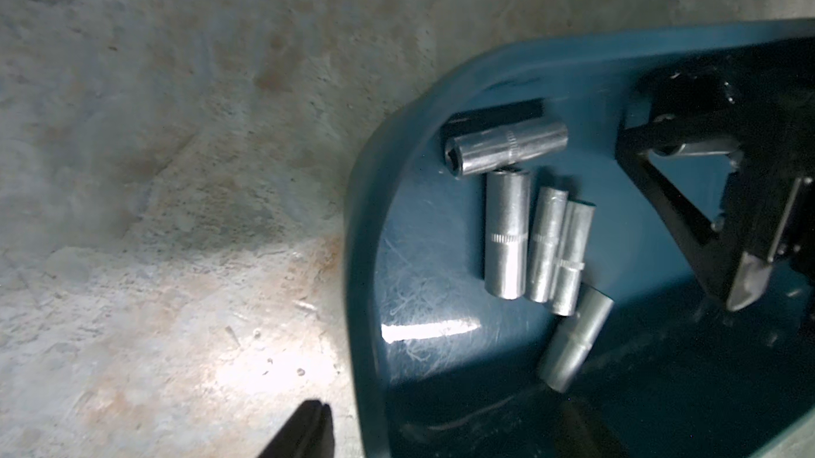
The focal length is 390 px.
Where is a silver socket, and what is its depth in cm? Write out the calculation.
Position in the image: (507, 183)
Opposite edges: (505, 298), (508, 169)
Span in pixels = √((508 − 505)² + (298 − 169)²) = 129 px
Actual span ≈ 5.1 cm
Depth = focal length × actual span / span in pixels = 390 × 5.1 / 129 = 15.4 cm
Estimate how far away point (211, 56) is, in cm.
11.5
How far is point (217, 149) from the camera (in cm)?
12.1
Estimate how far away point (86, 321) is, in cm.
11.6
